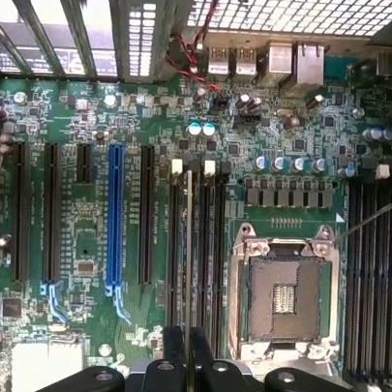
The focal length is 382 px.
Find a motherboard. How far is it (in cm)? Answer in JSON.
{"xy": [88, 229], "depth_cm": 25.2}
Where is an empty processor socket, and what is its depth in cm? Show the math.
Position in the image: (284, 292)
Edge pixels: (227, 290), (336, 293)
Apparent size = √((336 - 227)² + (293 - 290)²) = 109 px
Real size ≈ 7.7 cm
Distance from the camera = focal length × real size / apparent size = 382 × 7.7 / 109 = 27.0 cm
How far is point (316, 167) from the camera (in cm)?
25.2
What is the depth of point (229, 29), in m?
0.217
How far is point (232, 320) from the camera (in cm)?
25.7
